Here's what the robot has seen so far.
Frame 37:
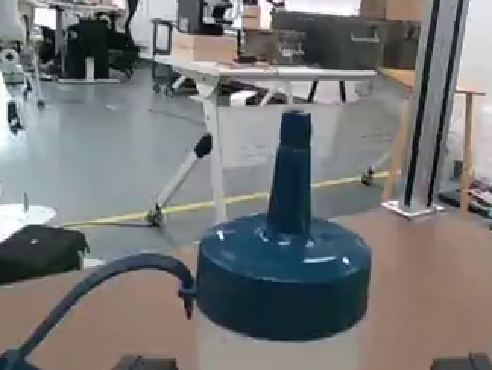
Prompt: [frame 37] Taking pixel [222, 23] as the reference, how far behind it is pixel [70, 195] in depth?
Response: Around 1.9 ft

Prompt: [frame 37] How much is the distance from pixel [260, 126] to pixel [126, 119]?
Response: Around 8.4 ft

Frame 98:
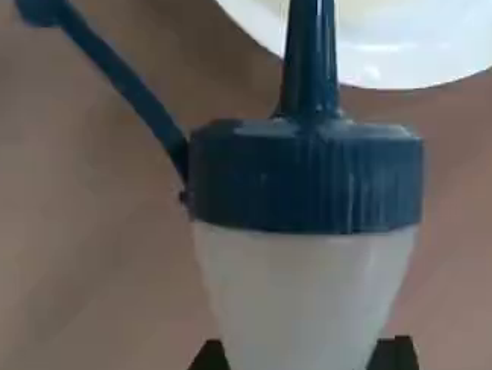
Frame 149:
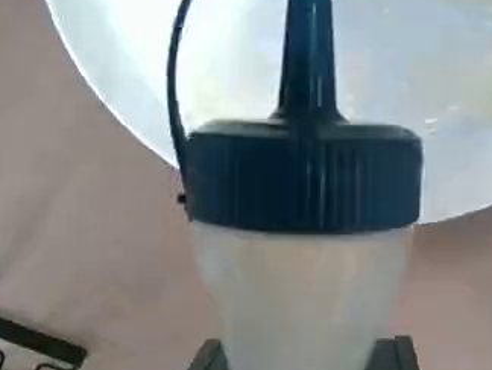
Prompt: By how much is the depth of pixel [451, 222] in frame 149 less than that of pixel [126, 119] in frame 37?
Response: 14.8 ft

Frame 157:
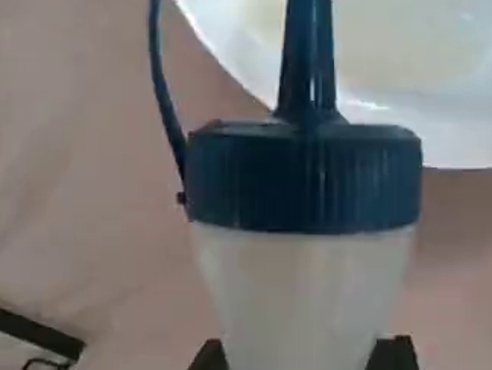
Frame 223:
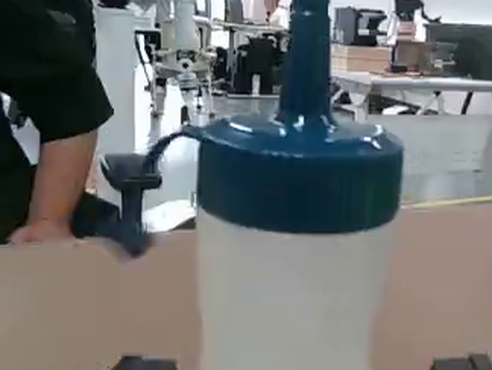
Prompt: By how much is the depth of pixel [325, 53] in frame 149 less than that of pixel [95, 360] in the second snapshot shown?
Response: 0.6 ft

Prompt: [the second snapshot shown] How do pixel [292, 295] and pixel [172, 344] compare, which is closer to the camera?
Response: Pixel [292, 295]

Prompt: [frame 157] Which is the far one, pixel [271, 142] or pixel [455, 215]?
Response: Pixel [455, 215]

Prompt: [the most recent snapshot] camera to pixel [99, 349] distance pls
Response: Around 1.1 ft

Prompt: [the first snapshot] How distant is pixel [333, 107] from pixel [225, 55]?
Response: Around 2.0 ft

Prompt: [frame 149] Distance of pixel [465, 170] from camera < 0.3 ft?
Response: No

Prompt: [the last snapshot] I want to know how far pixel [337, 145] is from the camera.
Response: Around 0.4 ft

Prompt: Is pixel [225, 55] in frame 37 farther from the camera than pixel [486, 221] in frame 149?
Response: Yes

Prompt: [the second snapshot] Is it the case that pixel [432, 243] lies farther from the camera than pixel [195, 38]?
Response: Yes

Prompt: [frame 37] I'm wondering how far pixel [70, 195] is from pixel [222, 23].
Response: Around 3.8 ft

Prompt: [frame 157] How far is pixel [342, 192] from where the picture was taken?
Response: Around 0.3 ft

